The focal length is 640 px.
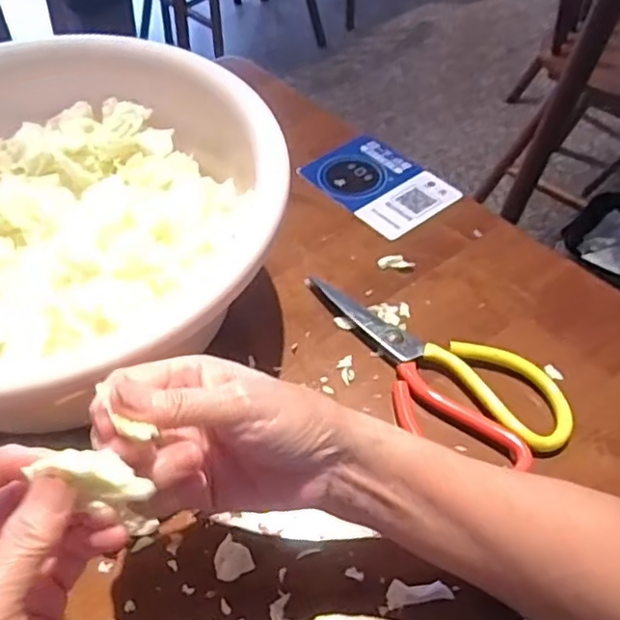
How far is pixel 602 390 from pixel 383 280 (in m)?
0.175

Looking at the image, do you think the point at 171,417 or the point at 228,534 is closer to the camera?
the point at 171,417

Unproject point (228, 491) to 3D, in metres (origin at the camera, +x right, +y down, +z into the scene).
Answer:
(-0.040, 0.088, 0.298)

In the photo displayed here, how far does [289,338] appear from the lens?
0.482 metres

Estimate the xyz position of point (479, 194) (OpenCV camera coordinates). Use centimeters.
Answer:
(45.2, -30.4, 187.0)

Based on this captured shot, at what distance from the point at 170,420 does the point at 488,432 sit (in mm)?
231

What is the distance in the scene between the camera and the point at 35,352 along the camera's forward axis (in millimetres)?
333

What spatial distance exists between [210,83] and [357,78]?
1.796 meters

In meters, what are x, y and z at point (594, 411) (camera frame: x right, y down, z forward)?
(0.189, 0.071, 0.449)

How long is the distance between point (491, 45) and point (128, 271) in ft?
7.237

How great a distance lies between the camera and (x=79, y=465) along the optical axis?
233 millimetres

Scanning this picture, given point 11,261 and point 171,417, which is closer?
point 171,417

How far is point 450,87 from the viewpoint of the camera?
227.8 centimetres

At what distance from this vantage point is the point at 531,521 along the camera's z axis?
0.313 m

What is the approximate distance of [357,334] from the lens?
485mm

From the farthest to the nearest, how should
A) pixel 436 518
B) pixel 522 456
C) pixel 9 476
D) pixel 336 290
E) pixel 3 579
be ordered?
pixel 336 290 → pixel 522 456 → pixel 436 518 → pixel 9 476 → pixel 3 579

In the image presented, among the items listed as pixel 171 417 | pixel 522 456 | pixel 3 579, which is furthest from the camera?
pixel 522 456

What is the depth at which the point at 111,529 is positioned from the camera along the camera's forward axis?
23.9cm

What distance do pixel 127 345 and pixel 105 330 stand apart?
0.015 metres

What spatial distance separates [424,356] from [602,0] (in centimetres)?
96.7

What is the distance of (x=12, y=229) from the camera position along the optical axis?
16.70 inches

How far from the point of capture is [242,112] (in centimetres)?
44.8
